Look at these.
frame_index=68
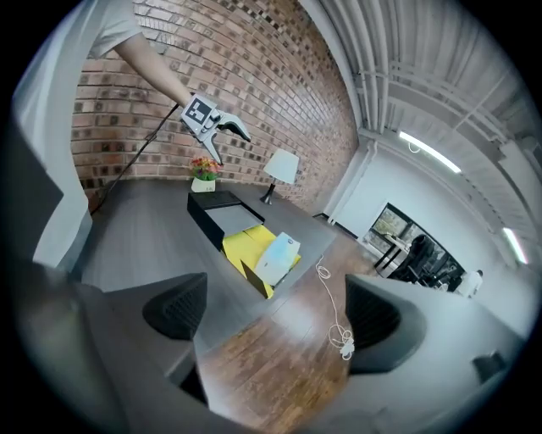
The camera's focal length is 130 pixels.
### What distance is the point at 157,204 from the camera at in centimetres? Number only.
41

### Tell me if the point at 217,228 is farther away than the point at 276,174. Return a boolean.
false

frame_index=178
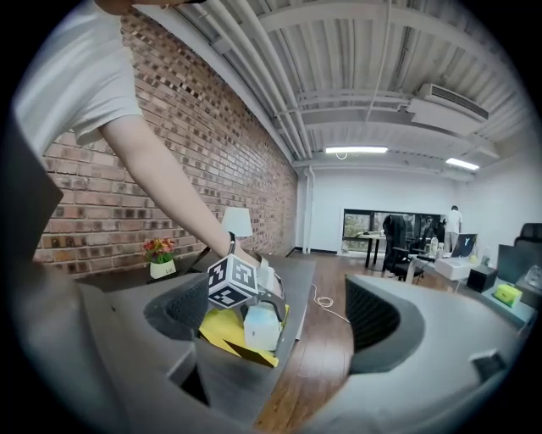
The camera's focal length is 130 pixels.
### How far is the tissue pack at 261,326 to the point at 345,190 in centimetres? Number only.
382

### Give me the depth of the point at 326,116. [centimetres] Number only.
173

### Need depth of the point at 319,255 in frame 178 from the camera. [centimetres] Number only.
332

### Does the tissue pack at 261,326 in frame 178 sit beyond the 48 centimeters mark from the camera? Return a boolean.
false

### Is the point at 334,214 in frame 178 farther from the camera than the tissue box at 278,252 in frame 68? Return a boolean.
true

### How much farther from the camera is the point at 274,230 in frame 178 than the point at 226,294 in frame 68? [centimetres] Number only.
198

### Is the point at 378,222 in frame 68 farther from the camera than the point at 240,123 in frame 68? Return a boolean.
true

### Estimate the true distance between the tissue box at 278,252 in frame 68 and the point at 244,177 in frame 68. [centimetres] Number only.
82

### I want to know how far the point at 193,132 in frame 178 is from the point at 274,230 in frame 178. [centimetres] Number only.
186

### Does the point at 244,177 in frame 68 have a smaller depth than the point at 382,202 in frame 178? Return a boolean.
true

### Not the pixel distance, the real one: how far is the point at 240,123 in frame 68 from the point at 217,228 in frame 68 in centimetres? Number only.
32

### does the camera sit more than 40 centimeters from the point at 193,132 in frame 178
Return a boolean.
true

